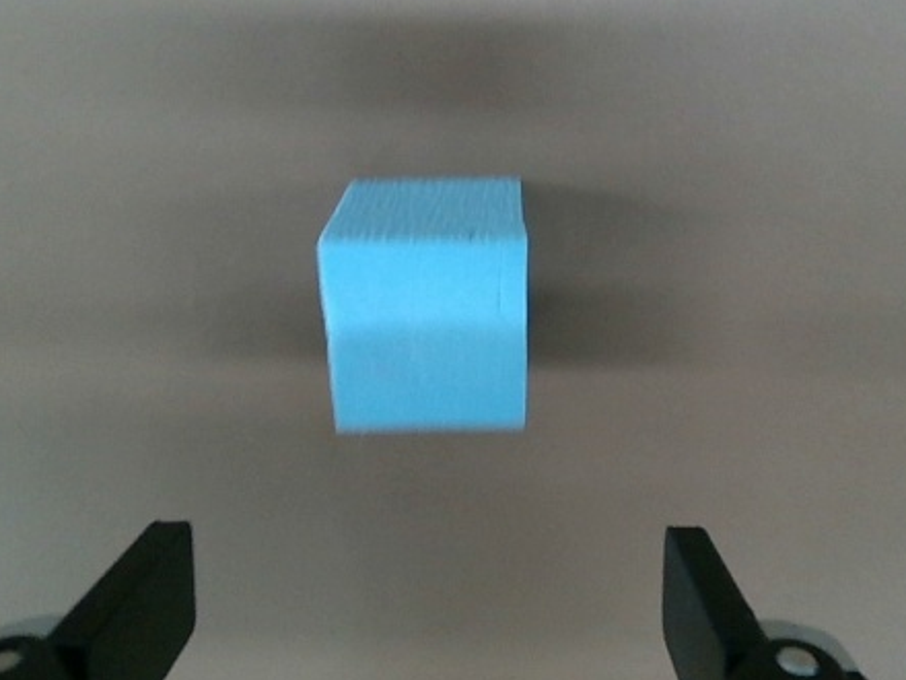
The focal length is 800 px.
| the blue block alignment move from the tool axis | 0.6cm to the left / 5.3cm up |
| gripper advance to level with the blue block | 5.9cm |
